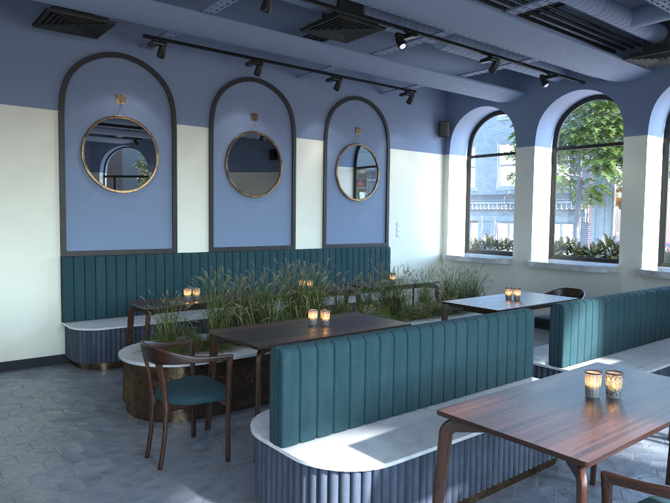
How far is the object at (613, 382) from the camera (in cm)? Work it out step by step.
Edges: (614, 370), (613, 398)
Physical size ≈ 13.5 cm
Size in pixels = √((614 − 613)² + (398 − 370)²) = 28 px
Focal length ≈ 580 px
Distance = focal length × physical size / size in pixels = 580 × 13.5 / 28 = 279.6 cm
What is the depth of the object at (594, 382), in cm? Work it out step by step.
Edges: (593, 370), (592, 398)
Physical size ≈ 13.6 cm
Size in pixels = √((593 − 592)² + (398 − 370)²) = 28 px
Distance = focal length × physical size / size in pixels = 580 × 13.6 / 28 = 281.7 cm
